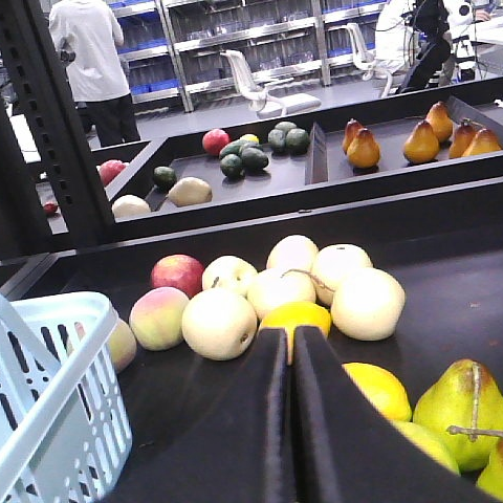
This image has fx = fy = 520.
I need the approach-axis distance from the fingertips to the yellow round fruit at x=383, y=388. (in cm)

Estimated 26.0 cm.

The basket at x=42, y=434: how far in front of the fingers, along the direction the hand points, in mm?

About 164 mm, forward only.

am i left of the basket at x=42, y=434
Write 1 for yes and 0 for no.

0

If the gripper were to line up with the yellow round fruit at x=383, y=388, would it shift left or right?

Confirmed: right.

